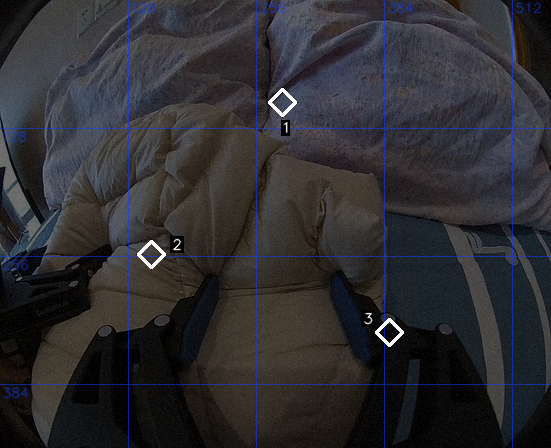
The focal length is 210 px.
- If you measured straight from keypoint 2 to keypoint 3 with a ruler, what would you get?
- ~12.5 centimeters
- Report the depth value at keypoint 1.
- ~22.0 centimeters
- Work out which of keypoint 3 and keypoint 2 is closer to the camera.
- Keypoint 3
